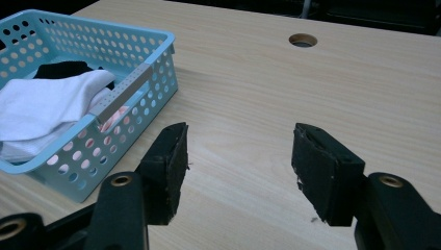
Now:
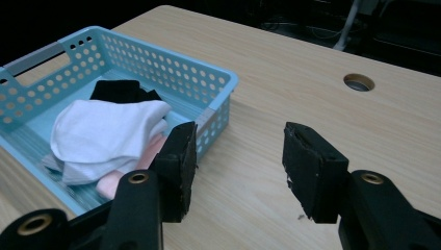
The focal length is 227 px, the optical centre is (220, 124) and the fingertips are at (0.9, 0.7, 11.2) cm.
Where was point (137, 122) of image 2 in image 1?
[77, 91]
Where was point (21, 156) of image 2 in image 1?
out of view
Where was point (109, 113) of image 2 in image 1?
[49, 88]
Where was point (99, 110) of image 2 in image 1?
[38, 87]
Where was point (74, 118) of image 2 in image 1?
[9, 97]
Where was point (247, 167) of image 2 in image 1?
[197, 124]
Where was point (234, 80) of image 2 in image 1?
[170, 38]
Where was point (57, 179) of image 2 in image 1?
out of view
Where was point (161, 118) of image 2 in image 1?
[105, 86]
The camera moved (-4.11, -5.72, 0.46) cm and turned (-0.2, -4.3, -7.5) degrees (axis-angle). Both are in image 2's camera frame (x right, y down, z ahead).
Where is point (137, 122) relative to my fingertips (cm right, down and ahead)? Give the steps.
Same point in image 1: (77, 91)
Lens distortion: small
With the camera's turn undone = (77, 91) rotated by (0.2, 4.3, 7.5) degrees = (105, 75)
Parallax in y = 75 - 122 = -47 px
Pixels from centre = 75 - 124 = -49 px
Depth = (focal length · move down - pixels from centre · move ahead) / parallax = (227 · (-5.72) - (-49) · 0.46) / (-47) = (-1298.44 - (-22.54)) / (-47) = -1275.9 / (-47) = 27.1 cm
Right of the camera = (x - centre x) · depth / focal length = (137 - 220) · 27.1 / 227 = -9.9 cm
Down from the camera = (y - centre y) · depth / focal length = (122 - 124) · 27.1 / 227 = -0.2 cm
Offset = (right, down, depth) - fingertips = (-9.9, -0.2, 27.1) - (0.9, 0.7, 11.2) = (-10.8, -0.9, 15.9) cm
Is that point where the fingertips would close? no
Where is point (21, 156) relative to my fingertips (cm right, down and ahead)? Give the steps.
Same point in image 1: out of view, so can't triangulate
Depth ≈ 20.4 cm
Right of the camera ≈ -18.1 cm
Down from the camera ≈ 2.9 cm
Offset = (right, down, depth) - fingertips = (-18.1, 2.9, 20.4) - (0.9, 0.7, 11.2) = (-19.0, 2.2, 9.2) cm
Is that point where the fingertips would close? no
